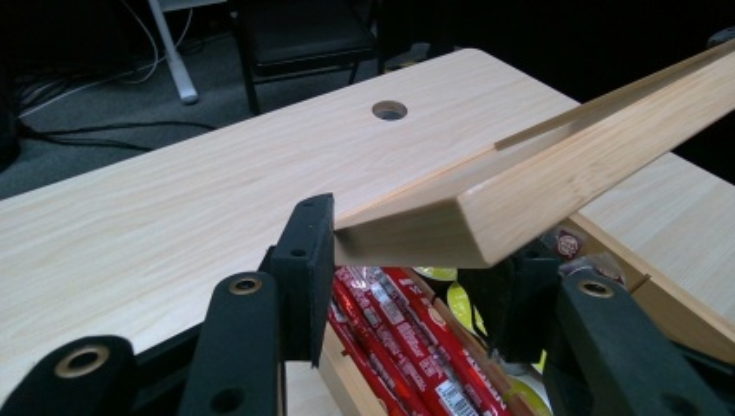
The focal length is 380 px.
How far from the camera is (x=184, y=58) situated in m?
1.915

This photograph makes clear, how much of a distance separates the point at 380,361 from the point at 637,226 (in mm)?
327

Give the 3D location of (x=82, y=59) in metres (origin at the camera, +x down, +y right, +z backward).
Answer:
(-0.622, -1.194, -1.561)

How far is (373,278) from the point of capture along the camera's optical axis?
25.7 cm

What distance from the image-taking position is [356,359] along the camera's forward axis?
227 millimetres

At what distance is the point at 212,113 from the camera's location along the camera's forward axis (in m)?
1.598

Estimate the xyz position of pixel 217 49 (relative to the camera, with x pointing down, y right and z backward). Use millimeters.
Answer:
(-845, -798, -1991)

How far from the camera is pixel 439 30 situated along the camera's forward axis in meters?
1.683

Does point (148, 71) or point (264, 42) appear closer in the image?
point (264, 42)

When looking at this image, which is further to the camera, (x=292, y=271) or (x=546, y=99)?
(x=546, y=99)

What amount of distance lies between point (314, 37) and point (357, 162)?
0.859 metres

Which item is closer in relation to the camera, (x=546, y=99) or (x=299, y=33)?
(x=546, y=99)

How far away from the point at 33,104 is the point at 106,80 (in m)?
0.300

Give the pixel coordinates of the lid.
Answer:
[553,163]

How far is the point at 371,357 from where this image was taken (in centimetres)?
22.7

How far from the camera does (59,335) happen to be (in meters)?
0.300

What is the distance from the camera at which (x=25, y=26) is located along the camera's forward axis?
4.785ft

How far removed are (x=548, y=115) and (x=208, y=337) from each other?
0.568 metres
